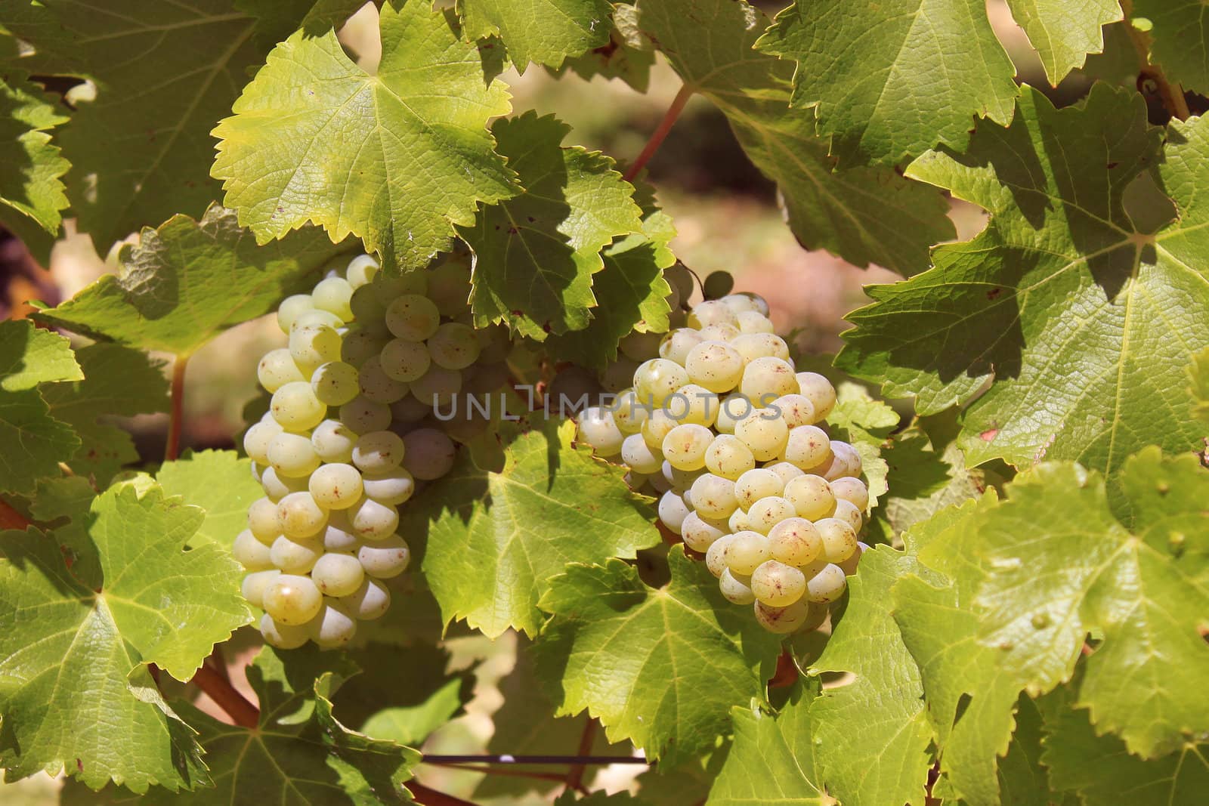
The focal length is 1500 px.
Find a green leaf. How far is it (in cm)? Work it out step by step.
Location: (191, 284)
Opposite edges: (41, 320), (338, 248)
Size in pixels = sqrt((338 - 41)^2 + (320 - 248)^2) = 306 px
Real size: about 8.8 cm
Depth = focal length * real size / size in pixels = 1500 * 8.8 / 306 = 43.1 cm
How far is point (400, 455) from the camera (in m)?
0.407
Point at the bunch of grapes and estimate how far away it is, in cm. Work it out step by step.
Location: (357, 440)
Opposite edges: (281, 646), (447, 259)
Size in pixels = sqrt((447 - 281)^2 + (646 - 259)^2) = 421 px
Real size: about 11.5 cm
Depth = focal length * real size / size in pixels = 1500 * 11.5 / 421 = 41.0 cm
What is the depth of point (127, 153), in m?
0.452
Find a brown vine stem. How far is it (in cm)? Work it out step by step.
Location: (177, 409)
Opposite edges: (171, 461), (181, 356)
Size in pixels = sqrt((181 - 171)^2 + (461 - 356)^2) = 105 px
Real size: about 3.3 cm
Depth = focal length * real size / size in pixels = 1500 * 3.3 / 105 = 47.1 cm
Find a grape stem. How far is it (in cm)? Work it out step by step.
Location: (660, 132)
Opposite edges: (628, 180), (691, 86)
Size in pixels = sqrt((691 - 628)^2 + (180 - 86)^2) = 113 px
Real size: about 3.4 cm
Depth = focal length * real size / size in pixels = 1500 * 3.4 / 113 = 45.1 cm
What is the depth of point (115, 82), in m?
0.446
